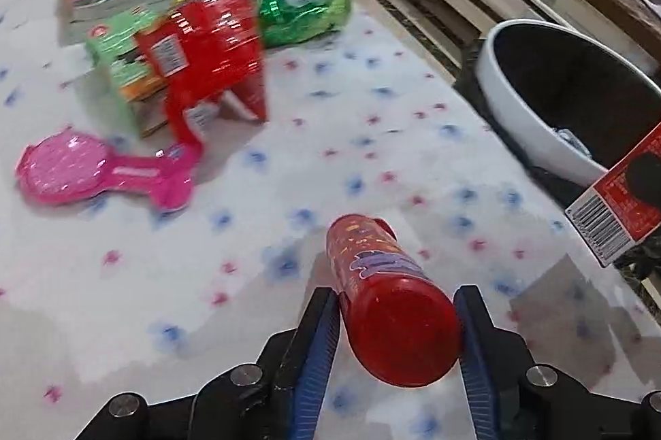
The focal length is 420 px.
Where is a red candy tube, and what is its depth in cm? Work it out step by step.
Position in the image: (389, 310)
Endpoints: (343, 316), (433, 283)
Span in pixels = √((433 − 343)² + (316 − 283)²) = 96 px
True span ≈ 2.4 cm
Distance = focal length × true span ÷ span in pixels = 420 × 2.4 ÷ 96 = 10.5 cm
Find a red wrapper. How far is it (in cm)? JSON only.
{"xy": [209, 52], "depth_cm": 16.6}
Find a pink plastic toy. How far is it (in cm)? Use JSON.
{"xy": [100, 174], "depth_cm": 17.0}
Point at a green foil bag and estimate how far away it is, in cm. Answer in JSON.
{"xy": [301, 7], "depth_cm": 27.3}
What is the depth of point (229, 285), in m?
0.168
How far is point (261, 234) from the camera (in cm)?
18.8
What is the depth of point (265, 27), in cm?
25.6
